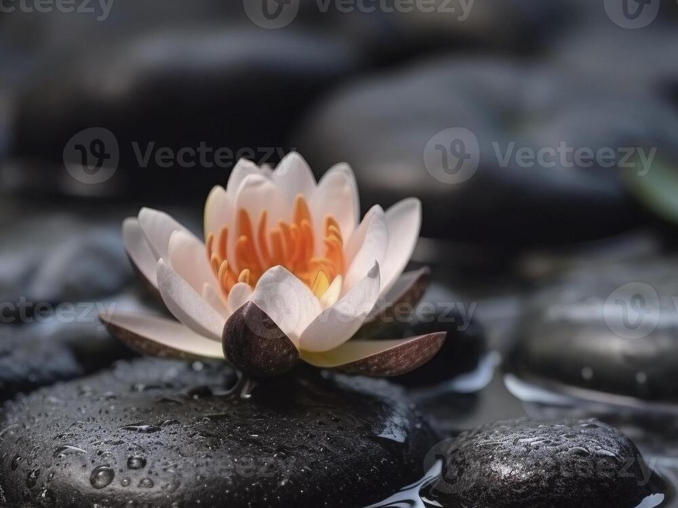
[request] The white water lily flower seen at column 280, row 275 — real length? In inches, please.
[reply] ~3.1 inches
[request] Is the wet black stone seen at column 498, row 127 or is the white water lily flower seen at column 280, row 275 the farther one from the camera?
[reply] The wet black stone
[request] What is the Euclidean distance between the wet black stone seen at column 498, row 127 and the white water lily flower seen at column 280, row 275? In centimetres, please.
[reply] ~31.2 centimetres
